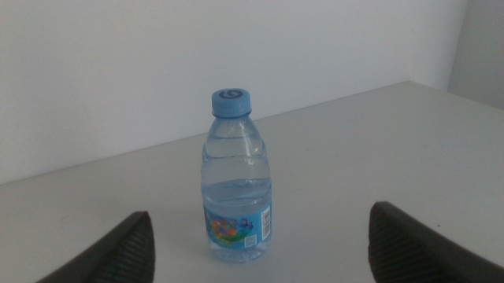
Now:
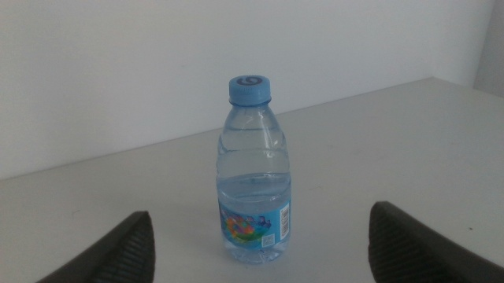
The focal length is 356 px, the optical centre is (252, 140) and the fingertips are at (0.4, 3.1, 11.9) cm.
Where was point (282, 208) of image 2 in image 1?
[263, 211]
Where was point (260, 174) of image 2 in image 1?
[241, 180]
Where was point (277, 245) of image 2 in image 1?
[259, 245]
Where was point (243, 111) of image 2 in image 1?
[225, 122]
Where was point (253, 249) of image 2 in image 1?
[236, 249]
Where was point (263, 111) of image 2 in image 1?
[244, 122]
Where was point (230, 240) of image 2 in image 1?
[215, 241]
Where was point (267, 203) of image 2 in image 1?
[249, 207]
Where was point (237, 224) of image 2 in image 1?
[221, 226]
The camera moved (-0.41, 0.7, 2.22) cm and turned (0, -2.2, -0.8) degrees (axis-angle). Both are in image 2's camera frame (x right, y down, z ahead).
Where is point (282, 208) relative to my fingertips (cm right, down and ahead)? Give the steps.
Same point in image 1: (263, 211)
Lens distortion: small
Without the rotation = (263, 211) rotated by (0, 2.2, 0.8) degrees = (276, 211)
Shift in x = 276 - 282 = -6 px, too small to triangulate
Estimated depth ≈ 31.1 cm
Right of the camera = (x - centre x) * depth / focal length = (282 - 252) * 31.1 / 356 = 2.6 cm
Down from the camera = (y - centre y) * depth / focal length = (208 - 140) * 31.1 / 356 = 5.9 cm
From the fingertips = (right, down, depth) - fingertips = (2.6, 5.9, 31.1) - (0.4, 3.1, 11.9) = (2.2, 2.8, 19.2) cm
Would closing now pinch that exact spot? no
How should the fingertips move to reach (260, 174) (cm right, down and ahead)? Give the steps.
Same point in image 1: (241, 180)
Lens distortion: small
Without the rotation = (241, 180) rotated by (0, 2.2, 0.8) degrees = (254, 180)
Shift in x = 254 - 260 = -6 px, too small to triangulate
Estimated depth ≈ 29.4 cm
Right of the camera = (x - centre x) * depth / focal length = (260 - 252) * 29.4 / 356 = 0.7 cm
Down from the camera = (y - centre y) * depth / focal length = (174 - 140) * 29.4 / 356 = 2.8 cm
From the fingertips = (right, down, depth) - fingertips = (0.7, 2.8, 29.4) - (0.4, 3.1, 11.9) = (0.3, -0.3, 17.5) cm
Would closing now pinch that exact spot? no
